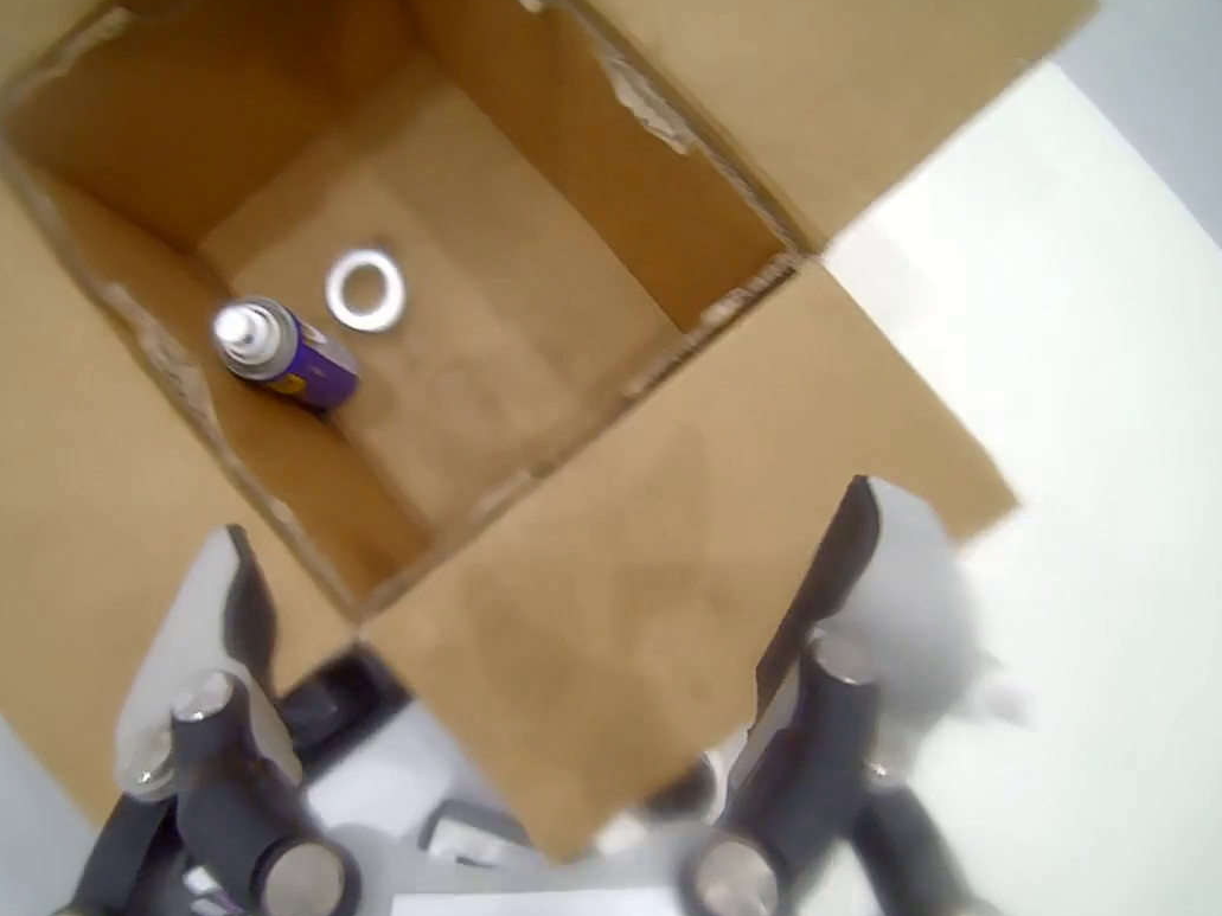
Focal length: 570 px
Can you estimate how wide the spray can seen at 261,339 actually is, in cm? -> It measures about 3.9 cm.
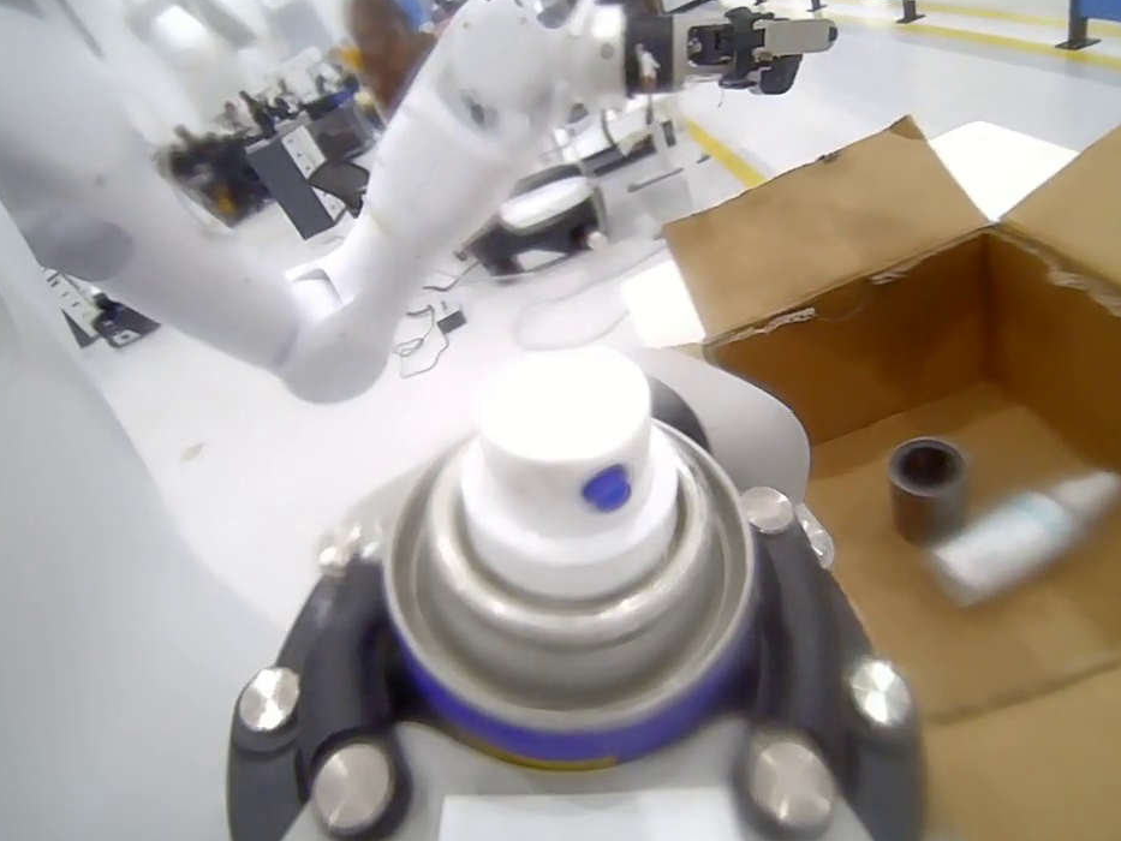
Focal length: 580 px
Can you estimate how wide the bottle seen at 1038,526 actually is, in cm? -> It measures about 5.1 cm.
